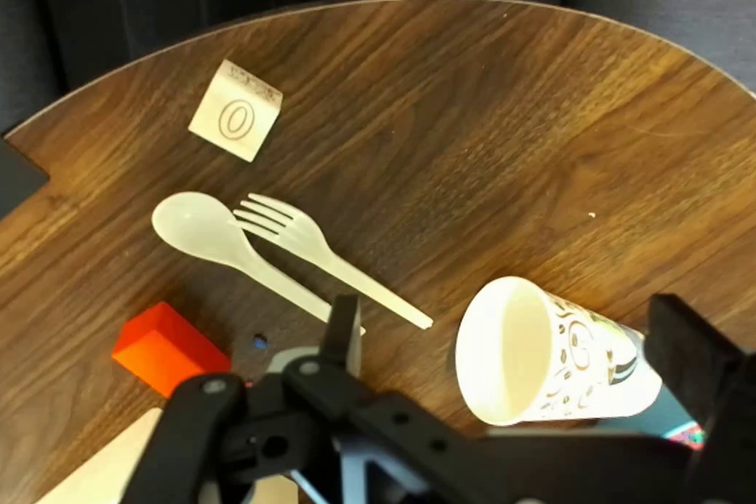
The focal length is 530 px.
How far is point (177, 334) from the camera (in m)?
0.30
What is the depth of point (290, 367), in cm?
11.5
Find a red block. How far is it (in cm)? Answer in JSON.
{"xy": [169, 350], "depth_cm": 28.5}
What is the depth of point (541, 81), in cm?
29.6
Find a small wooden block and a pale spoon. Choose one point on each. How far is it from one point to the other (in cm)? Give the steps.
Small wooden block: pixel (236, 118), depth ≈ 24.1 cm
Pale spoon: pixel (192, 226), depth ≈ 28.6 cm
Offset in the image plane ≈ 6.0 cm
Depth offset = 28.6 − 24.1 = 4.5 cm
Total distance = √(offset in the image plane² + depth offset²) = √(6.0² + 4.5²) = 7.5 cm
